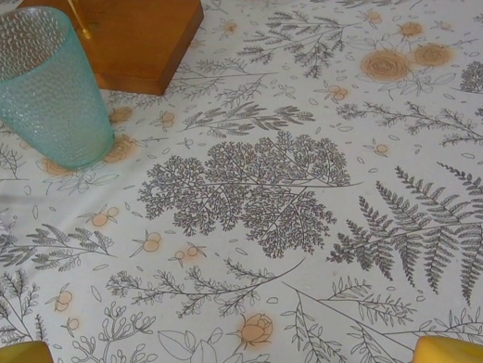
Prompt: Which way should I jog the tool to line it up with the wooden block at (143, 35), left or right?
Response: left

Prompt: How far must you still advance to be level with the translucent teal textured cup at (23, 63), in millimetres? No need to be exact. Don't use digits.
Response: two hundred fifteen millimetres

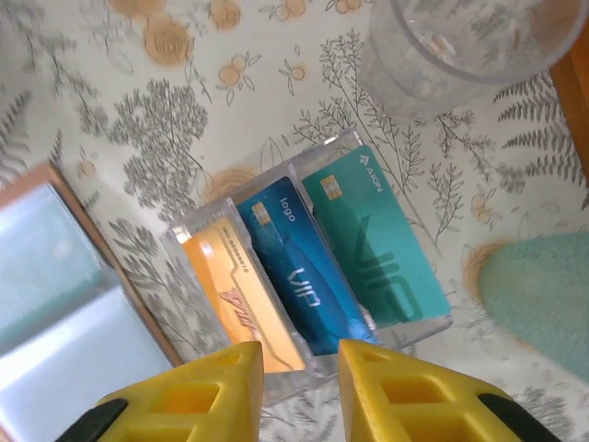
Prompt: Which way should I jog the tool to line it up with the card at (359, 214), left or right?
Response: right

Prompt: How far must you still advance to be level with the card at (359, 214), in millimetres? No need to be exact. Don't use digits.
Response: eighty-seven millimetres

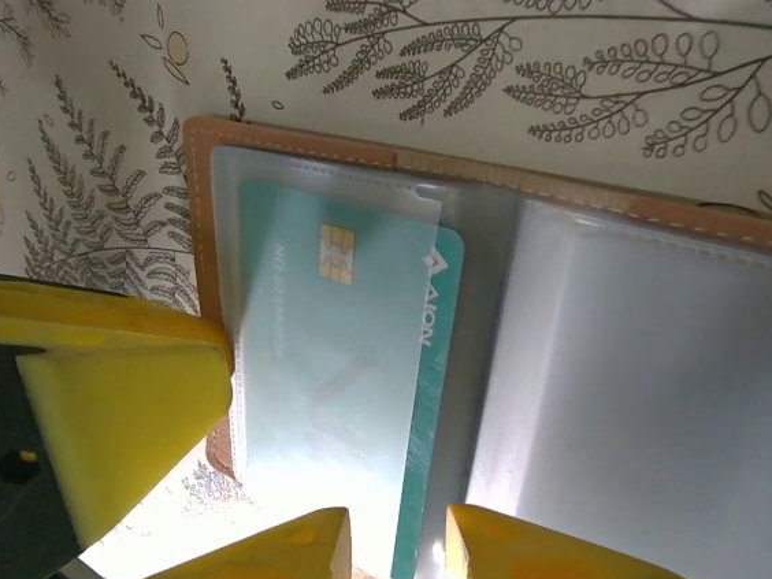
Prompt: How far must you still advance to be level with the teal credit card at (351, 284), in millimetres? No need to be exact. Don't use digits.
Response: thirty millimetres

